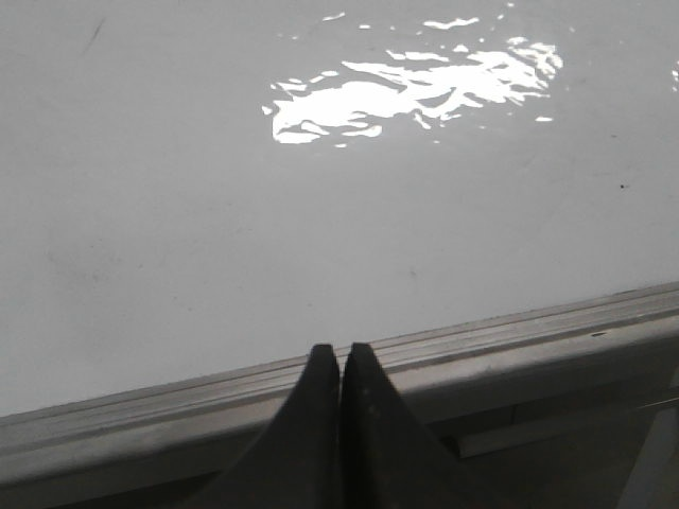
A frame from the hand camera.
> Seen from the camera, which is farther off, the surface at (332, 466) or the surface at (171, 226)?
the surface at (171, 226)
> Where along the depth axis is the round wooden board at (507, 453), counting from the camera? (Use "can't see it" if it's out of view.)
can't see it
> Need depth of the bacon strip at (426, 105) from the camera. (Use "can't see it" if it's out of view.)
can't see it
